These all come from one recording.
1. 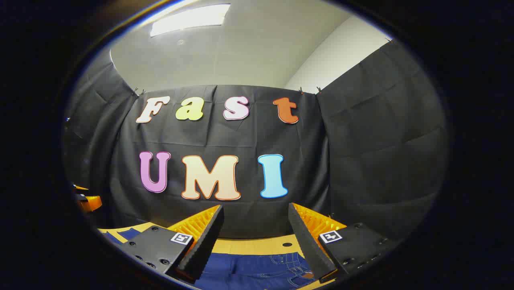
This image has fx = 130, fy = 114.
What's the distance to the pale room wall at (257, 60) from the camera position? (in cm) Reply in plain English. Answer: Roughly 141.4 cm from the viewpoint.
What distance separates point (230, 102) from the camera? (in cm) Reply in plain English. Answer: About 83.1 cm from the camera.
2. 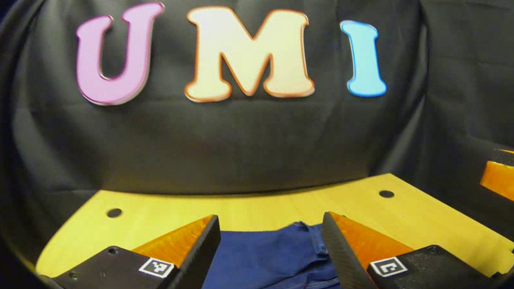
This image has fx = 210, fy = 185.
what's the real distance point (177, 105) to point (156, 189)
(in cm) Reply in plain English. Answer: Straight line: 29.5 cm.
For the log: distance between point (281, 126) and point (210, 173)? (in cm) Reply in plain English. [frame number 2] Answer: About 24.7 cm, straight-line.
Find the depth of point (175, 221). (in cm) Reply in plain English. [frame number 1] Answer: I'd say 53.9 cm.
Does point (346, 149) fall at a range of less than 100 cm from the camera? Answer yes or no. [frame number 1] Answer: Yes
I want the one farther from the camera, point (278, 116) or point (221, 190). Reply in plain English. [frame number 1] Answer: Point (278, 116) lies farther out.
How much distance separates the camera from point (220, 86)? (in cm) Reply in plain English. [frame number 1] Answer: Looks like 84.7 cm.
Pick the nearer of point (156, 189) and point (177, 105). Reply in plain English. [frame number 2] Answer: Point (177, 105) is closest.
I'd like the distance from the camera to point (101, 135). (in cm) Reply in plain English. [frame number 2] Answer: Maybe 46.9 cm.
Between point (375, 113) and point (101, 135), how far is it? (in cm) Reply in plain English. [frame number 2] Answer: They're about 85.9 cm apart.
